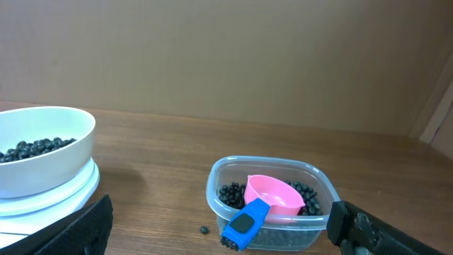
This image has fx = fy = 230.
Measured from the fingertips, the pink scoop is 9.7 inches away.
I need to move sideways to line up with the bowl at x=33, y=174, and the move is 8.6 inches left.
To point straight at the scale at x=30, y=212, the robot's hand shifts in its camera picture down.
To center on the scale, the arm must translate left.
